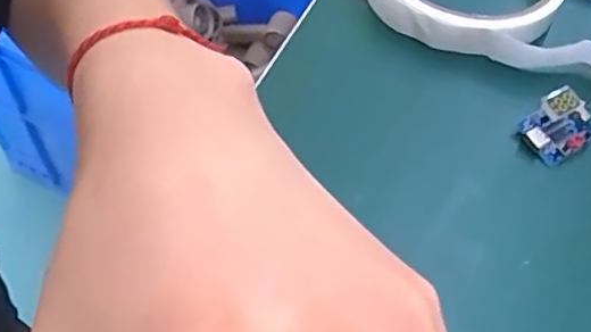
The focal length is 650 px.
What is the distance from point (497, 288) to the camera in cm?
22.4

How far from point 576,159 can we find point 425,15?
8.5cm

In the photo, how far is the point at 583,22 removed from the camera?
0.313 m

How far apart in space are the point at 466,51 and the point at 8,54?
0.644 meters

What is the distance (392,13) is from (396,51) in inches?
0.65

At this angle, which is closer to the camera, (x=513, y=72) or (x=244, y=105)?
(x=244, y=105)

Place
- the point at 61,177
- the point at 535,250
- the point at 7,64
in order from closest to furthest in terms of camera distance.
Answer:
1. the point at 535,250
2. the point at 7,64
3. the point at 61,177

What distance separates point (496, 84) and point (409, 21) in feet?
0.151

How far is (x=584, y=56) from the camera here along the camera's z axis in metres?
0.270

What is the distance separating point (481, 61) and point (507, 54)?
1.2 cm

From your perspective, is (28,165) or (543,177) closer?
(543,177)

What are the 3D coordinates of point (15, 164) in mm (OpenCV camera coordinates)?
(-429, -1, 1019)

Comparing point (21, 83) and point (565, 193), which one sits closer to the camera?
point (565, 193)

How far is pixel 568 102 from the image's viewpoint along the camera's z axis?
247mm

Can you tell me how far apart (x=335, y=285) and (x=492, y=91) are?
0.175 meters

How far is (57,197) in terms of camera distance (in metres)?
1.028

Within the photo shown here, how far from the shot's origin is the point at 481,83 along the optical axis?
0.278 meters

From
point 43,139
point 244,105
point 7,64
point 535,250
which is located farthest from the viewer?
point 43,139

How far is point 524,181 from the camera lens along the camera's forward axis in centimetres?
25.3

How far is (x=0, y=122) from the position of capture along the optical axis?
3.088 feet

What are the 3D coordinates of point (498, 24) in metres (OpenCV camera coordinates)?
(0.084, -0.059, 0.270)

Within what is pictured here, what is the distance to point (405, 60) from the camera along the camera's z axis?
0.284 m

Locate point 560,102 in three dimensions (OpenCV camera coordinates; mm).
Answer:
(102, -24, 247)
